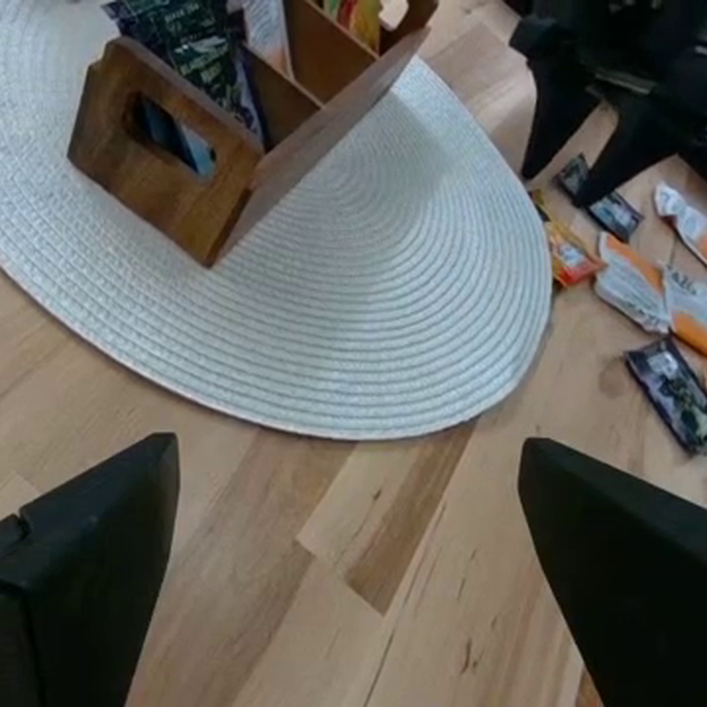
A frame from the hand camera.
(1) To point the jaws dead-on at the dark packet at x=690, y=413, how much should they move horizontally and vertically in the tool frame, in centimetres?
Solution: 23.2 cm right and 11.2 cm down
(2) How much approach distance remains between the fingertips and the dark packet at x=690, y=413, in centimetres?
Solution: approx. 26.8 cm
